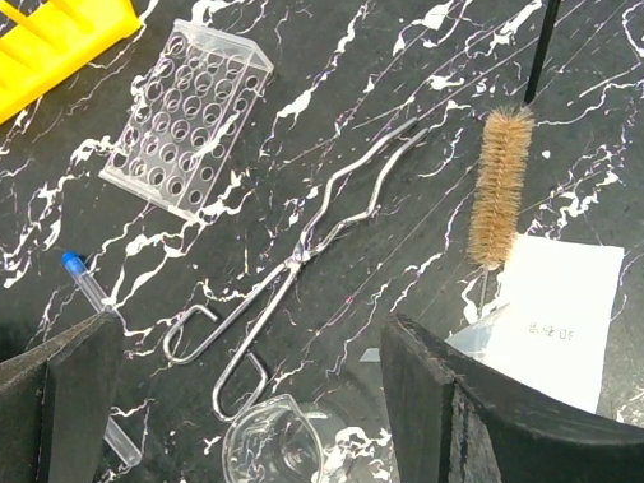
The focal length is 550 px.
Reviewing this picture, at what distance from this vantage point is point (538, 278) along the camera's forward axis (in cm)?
32.6

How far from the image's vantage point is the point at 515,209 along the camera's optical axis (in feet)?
1.063

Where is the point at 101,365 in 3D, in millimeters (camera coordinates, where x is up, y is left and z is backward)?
(-29, 53, -127)

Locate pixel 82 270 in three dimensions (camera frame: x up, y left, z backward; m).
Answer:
(-0.023, 0.192, -0.427)

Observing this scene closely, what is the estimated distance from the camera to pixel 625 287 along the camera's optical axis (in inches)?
12.31

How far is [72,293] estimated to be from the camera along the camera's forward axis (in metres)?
0.432

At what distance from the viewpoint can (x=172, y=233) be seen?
41.3 centimetres

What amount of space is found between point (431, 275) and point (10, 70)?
42.3cm

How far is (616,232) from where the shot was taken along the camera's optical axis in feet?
1.051

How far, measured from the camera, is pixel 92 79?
473 millimetres

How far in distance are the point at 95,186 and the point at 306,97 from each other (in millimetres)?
192

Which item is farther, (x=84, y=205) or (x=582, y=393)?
(x=84, y=205)

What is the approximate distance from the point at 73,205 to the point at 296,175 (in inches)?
7.92

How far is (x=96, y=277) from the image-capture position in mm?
428

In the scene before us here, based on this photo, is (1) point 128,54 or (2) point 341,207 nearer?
(2) point 341,207

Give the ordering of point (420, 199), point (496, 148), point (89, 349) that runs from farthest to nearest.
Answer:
1. point (420, 199)
2. point (496, 148)
3. point (89, 349)

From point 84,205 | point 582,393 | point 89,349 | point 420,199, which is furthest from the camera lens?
point 84,205

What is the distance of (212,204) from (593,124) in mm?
253

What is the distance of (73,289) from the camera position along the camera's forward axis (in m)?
0.433

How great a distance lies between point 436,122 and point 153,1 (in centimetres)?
27.4

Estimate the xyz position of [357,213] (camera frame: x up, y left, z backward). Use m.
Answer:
(0.018, -0.023, -0.370)

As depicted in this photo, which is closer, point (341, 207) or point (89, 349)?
point (89, 349)

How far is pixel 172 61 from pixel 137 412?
27.8 centimetres
